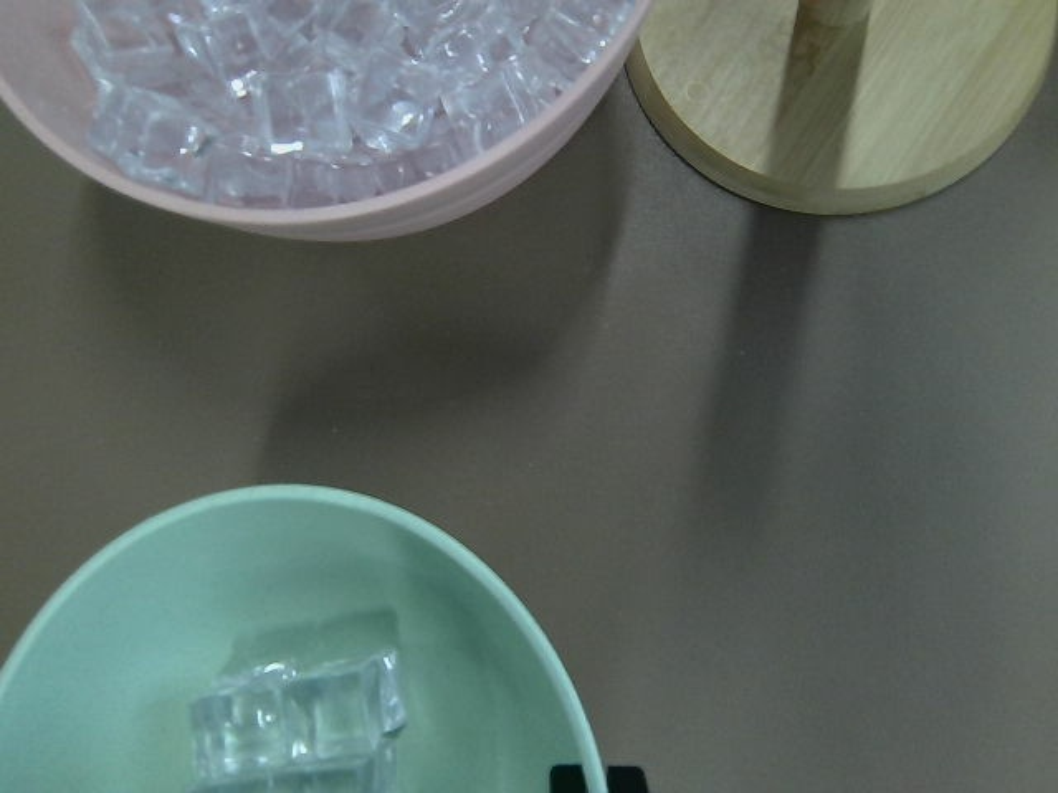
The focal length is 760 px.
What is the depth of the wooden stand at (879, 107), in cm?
25.9
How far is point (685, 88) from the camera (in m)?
0.27
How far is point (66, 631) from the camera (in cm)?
18.1
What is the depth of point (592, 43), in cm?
21.1
